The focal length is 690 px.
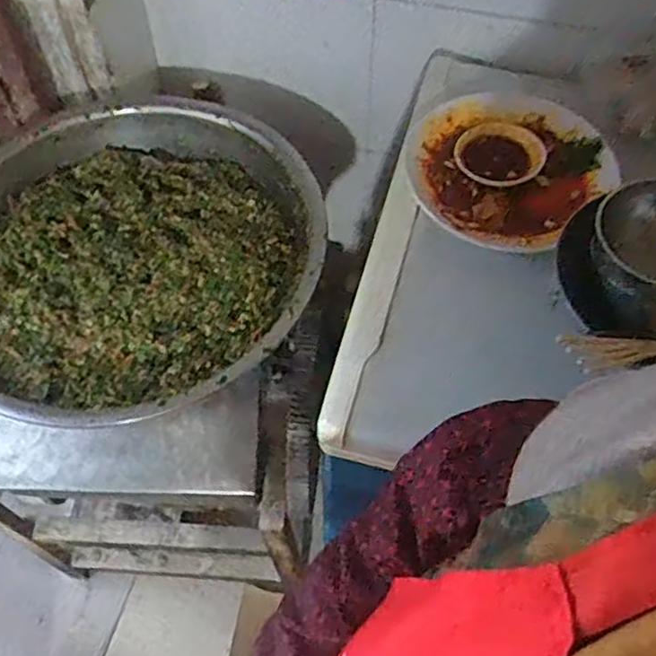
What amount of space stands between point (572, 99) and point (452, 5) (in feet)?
0.557

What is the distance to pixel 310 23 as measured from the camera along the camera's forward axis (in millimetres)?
970

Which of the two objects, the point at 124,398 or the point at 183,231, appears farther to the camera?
the point at 183,231

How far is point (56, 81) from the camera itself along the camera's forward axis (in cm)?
90.5

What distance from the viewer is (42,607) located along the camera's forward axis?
4.169ft

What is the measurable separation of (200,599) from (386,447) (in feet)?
2.704

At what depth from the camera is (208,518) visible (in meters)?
1.082

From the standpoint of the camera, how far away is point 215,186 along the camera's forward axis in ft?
2.617

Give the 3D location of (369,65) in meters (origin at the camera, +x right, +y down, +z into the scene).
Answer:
(0.060, -0.383, 1.012)

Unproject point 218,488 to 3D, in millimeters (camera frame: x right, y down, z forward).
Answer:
(-122, 179, 773)

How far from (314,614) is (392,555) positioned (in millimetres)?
76

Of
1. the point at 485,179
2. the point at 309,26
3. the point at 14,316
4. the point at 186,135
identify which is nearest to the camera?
the point at 485,179

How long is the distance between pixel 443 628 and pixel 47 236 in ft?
2.199

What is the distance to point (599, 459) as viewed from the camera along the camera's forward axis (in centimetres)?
26.3

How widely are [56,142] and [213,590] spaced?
0.824 metres

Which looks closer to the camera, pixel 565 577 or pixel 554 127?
pixel 565 577

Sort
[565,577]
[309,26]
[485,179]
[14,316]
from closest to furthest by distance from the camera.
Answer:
[565,577] → [485,179] → [14,316] → [309,26]

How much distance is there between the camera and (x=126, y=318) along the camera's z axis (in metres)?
0.743

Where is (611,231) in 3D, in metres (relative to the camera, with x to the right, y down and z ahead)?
(0.234, -0.079, 0.571)

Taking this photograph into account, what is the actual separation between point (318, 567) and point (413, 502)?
0.098 m

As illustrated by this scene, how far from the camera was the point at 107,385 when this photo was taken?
696 mm

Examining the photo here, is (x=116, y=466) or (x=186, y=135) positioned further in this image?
(x=186, y=135)

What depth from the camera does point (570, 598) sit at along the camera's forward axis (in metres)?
0.242
